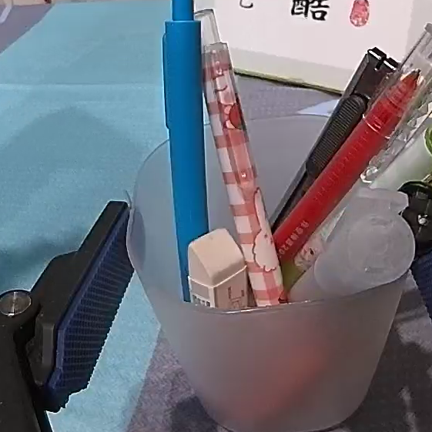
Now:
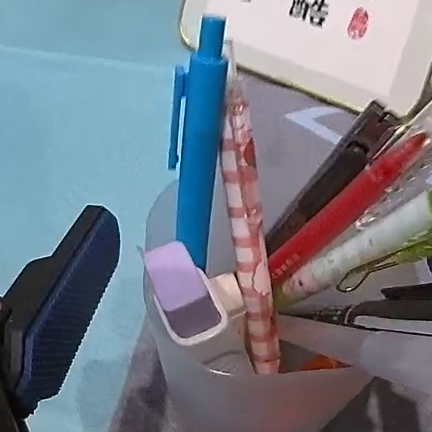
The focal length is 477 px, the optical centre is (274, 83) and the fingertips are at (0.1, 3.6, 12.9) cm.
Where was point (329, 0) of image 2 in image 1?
out of view
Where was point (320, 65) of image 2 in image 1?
[328, 58]
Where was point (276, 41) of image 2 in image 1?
[283, 42]
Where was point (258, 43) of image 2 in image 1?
[266, 48]
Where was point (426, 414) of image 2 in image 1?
out of view
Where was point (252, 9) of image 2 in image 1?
[256, 15]
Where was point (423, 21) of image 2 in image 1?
out of view
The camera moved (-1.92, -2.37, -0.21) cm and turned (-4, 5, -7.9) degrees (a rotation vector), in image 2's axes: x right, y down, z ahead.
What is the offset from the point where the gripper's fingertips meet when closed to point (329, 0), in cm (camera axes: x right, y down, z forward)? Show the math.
Same point in image 1: out of view, so can't triangulate
Estimated depth ≈ 32.5 cm
Right of the camera ≈ 3.8 cm
Down from the camera ≈ -5.8 cm
Offset = (right, down, depth) - fingertips = (3.8, -5.8, 32.5) - (0.1, 3.6, 12.9) = (3.7, -9.4, 19.6) cm
Between the fingers? no
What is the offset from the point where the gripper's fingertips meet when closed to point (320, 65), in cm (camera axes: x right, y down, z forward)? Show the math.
Same point in image 1: (328, 58)
Lens distortion: small
With the camera's turn undone = (328, 58) rotated by (4, -5, 7.9) degrees = (292, 30)
Parallax in y = 30 - 65 = -35 px
Pixels from centre = 30 - 83 = -53 px
Depth = (focal length × move down - pixels from centre × move ahead) / parallax = (477 × (-2.37) - (-53) × (-0.21)) / (-35) = (-1130.49 - 11.13) / (-35) = -1141.62 / (-35) = 32.6 cm
Right of the camera = (x - centre x) × depth / focal length = (320 - 274) × 32.6 / 477 = 3.1 cm
Down from the camera = (y - centre y) × depth / focal length = (65 - 83) × 32.6 / 477 = -1.2 cm
Offset = (right, down, depth) - fingertips = (3.1, -1.2, 32.6) - (0.1, 3.6, 12.9) = (3.0, -4.8, 19.7) cm
Between the fingers? no
